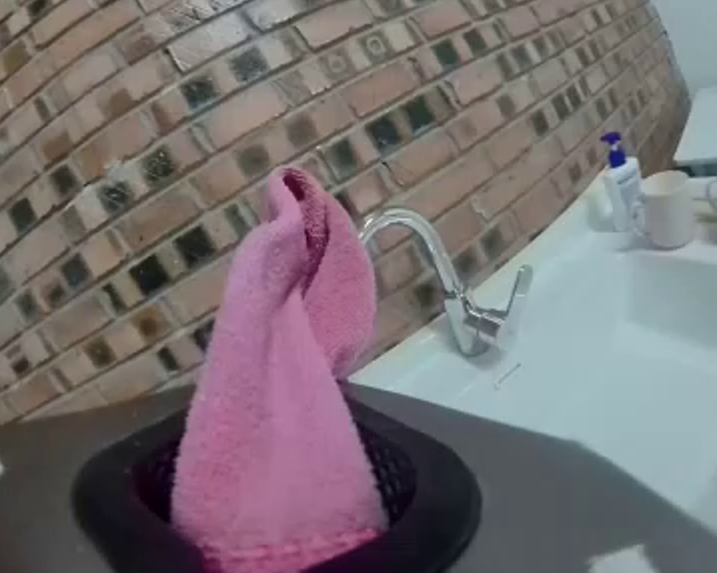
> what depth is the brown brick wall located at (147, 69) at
0.270 m
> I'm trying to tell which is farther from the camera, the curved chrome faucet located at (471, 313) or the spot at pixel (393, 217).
The curved chrome faucet located at (471, 313)
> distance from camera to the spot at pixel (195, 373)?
0.399 m
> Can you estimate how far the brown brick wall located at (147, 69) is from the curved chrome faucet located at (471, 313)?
0.549 m
